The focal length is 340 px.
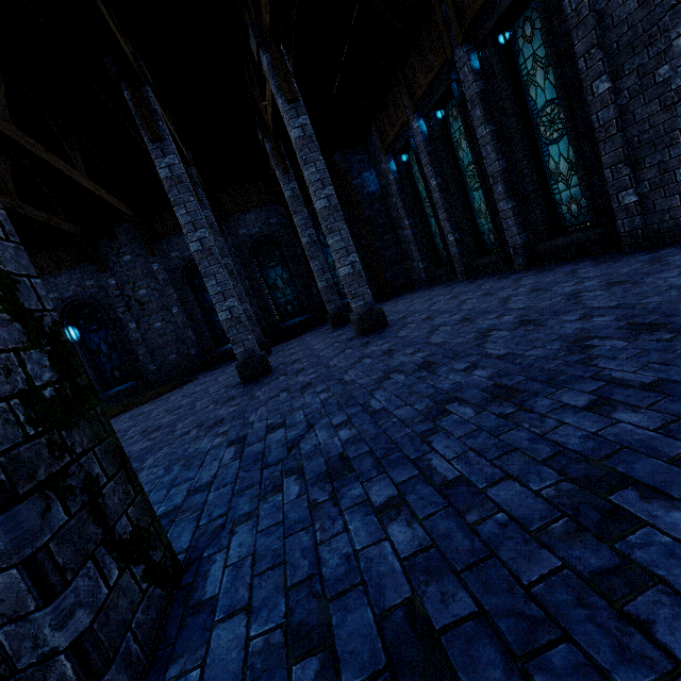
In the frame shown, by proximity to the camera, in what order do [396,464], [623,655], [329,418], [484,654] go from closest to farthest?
[623,655] < [484,654] < [396,464] < [329,418]

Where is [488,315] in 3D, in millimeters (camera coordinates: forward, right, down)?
(5668, 2471, -416)

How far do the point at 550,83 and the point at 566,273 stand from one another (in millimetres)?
4133

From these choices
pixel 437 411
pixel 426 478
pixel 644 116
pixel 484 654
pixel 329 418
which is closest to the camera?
pixel 484 654

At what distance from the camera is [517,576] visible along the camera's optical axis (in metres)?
1.33

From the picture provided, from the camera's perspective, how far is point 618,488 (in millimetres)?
1544

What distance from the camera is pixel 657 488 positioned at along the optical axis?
1475 mm

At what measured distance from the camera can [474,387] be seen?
3.15 metres

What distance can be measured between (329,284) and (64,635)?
37.1ft

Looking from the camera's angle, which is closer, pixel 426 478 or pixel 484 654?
pixel 484 654

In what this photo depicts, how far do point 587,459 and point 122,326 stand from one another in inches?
649

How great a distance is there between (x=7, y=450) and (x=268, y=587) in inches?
51.4

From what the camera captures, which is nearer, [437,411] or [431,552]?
[431,552]

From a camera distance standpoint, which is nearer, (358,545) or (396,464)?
(358,545)

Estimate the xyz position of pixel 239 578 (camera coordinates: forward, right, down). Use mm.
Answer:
(1876, -554, 1310)

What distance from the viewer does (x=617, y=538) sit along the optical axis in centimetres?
133

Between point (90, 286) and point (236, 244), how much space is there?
6158 mm

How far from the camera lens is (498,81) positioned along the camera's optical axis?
7891 millimetres

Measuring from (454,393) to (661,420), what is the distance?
1495 mm

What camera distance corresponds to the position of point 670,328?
2.86 metres

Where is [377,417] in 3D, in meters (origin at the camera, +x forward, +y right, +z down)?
(3.30, 0.36, 0.75)

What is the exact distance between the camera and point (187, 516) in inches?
110

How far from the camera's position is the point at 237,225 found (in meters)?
14.9
